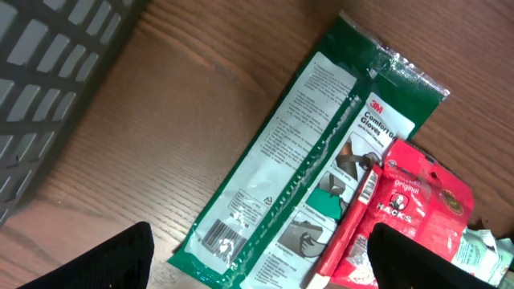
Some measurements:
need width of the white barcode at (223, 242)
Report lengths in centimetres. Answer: Edge to edge, the white barcode at (223, 242) spans 3.7 centimetres.
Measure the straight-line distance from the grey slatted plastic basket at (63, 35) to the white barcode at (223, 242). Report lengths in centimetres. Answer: In the real scene, the grey slatted plastic basket at (63, 35) and the white barcode at (223, 242) are separated by 21.0 centimetres, point to point.
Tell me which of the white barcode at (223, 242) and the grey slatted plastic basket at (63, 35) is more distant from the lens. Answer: In terms of distance to the camera, between the white barcode at (223, 242) and the grey slatted plastic basket at (63, 35) the larger belongs to the white barcode.
